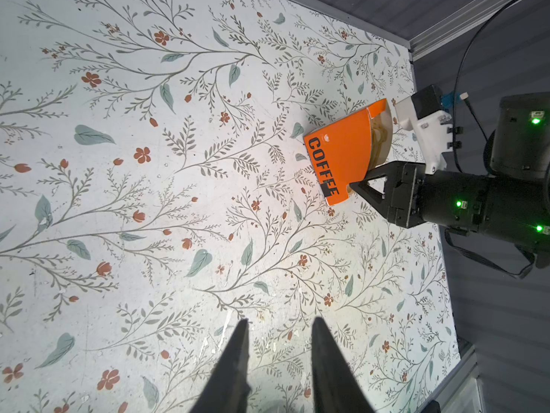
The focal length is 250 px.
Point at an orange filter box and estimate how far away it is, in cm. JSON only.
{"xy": [350, 145], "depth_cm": 33.6}
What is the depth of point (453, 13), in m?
0.58
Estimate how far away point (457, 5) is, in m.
0.56
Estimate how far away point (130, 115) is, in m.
0.27
